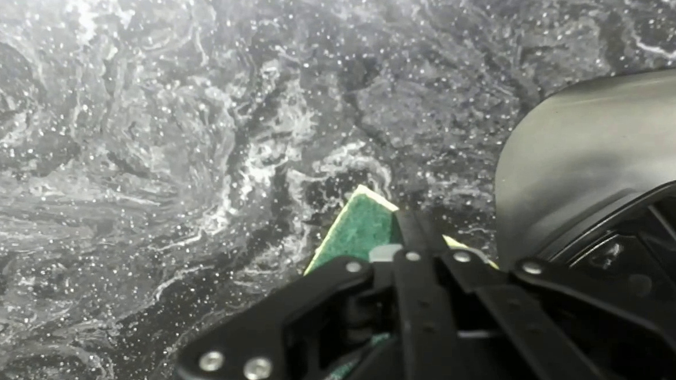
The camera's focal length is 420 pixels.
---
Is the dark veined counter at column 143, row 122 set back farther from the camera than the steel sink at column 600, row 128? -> no
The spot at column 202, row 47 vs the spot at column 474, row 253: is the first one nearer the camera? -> no
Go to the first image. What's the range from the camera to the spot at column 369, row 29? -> 162 mm
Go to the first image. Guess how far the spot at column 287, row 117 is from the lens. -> 174 mm
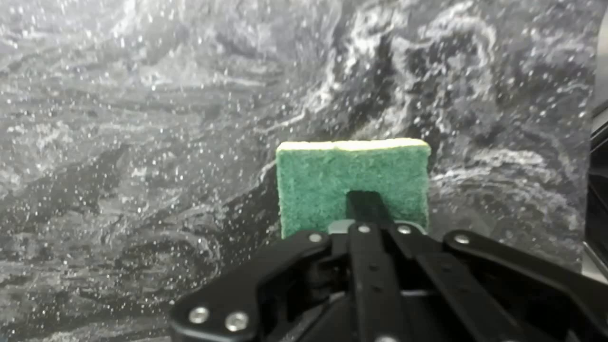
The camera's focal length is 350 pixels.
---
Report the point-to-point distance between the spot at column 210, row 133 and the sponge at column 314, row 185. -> 59 mm
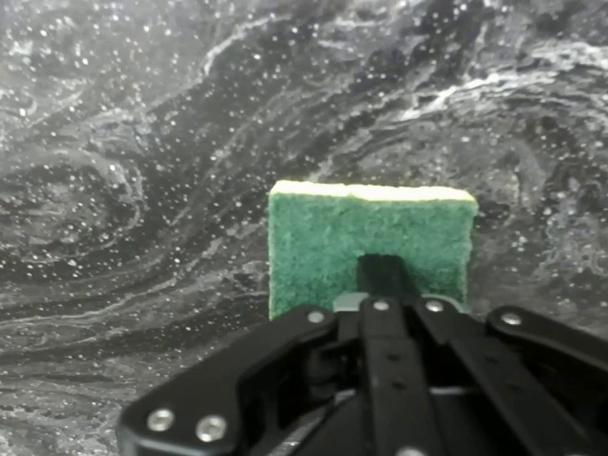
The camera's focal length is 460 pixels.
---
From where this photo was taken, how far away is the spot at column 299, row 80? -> 158 mm
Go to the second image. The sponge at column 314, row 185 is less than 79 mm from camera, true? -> no
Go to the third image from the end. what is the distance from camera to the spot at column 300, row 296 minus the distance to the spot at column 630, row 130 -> -190 mm
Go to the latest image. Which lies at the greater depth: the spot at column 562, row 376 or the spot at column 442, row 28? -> the spot at column 442, row 28
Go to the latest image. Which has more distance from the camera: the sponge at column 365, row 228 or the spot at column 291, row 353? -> the sponge at column 365, row 228
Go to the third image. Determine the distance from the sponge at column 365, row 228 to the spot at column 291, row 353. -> 67 mm
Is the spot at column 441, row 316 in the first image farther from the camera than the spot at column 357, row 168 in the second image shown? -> no
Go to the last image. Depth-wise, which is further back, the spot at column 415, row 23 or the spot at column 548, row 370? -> the spot at column 415, row 23
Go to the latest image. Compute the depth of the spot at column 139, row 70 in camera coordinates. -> 162 mm
